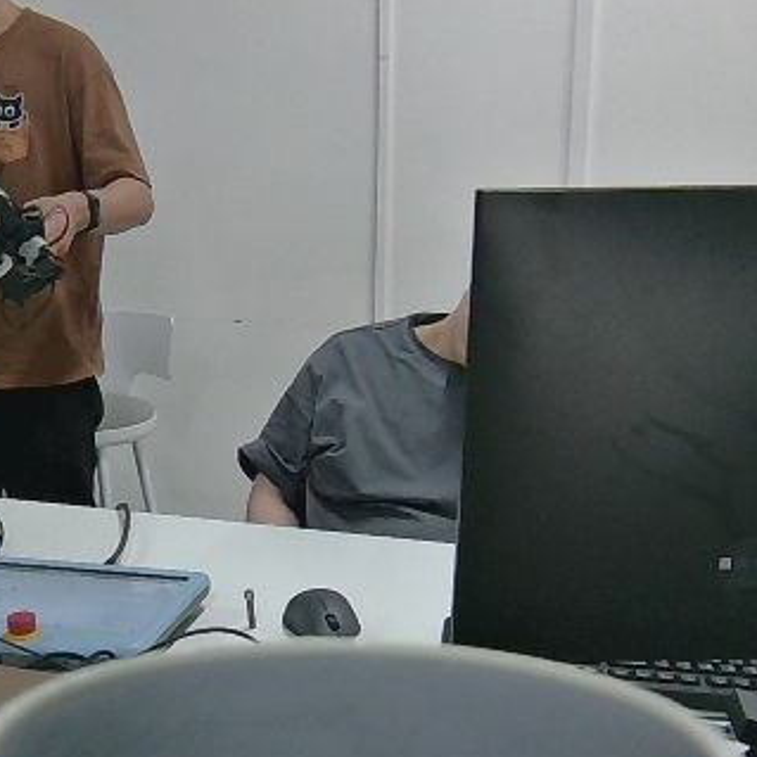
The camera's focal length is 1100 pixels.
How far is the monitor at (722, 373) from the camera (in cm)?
73.5
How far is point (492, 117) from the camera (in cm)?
242.0
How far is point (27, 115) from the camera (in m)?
1.931
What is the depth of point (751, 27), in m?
2.206
